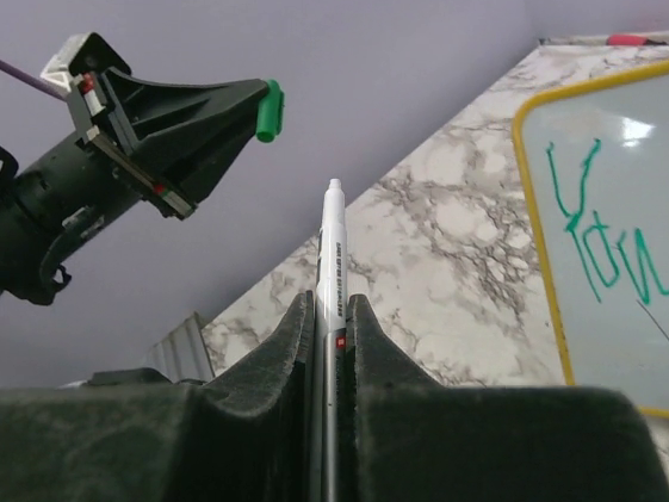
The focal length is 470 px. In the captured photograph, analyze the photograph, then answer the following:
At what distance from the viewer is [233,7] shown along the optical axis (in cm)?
59.7

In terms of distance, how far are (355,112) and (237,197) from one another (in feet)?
0.72

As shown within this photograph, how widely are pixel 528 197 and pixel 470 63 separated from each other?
576 millimetres

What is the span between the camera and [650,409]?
0.28m

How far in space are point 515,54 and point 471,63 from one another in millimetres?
95

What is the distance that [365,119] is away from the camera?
722 millimetres

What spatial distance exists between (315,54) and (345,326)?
609 millimetres

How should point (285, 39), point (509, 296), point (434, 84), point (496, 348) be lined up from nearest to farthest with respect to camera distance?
1. point (496, 348)
2. point (509, 296)
3. point (285, 39)
4. point (434, 84)

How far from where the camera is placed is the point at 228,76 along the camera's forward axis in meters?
0.62

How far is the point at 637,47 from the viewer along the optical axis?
0.60m

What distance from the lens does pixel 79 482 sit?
3.1 cm

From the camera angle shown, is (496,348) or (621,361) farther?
(496,348)

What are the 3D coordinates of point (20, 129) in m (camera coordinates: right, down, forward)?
(-0.365, -0.142, 0.554)

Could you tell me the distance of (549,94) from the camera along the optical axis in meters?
0.24

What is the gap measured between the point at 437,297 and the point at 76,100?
0.35m

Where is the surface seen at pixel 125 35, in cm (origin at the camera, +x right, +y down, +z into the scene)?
(-25.0, -25.9, 56.5)

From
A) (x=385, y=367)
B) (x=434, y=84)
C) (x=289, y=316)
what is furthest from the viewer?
(x=434, y=84)

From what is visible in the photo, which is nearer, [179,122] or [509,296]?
[179,122]

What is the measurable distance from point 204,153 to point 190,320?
0.49 metres

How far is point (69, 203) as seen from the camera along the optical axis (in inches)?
11.18

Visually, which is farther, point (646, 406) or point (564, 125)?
point (646, 406)

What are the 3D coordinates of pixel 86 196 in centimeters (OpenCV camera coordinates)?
(-14.8, -3.3, 28.5)

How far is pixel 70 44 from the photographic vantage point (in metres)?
0.34
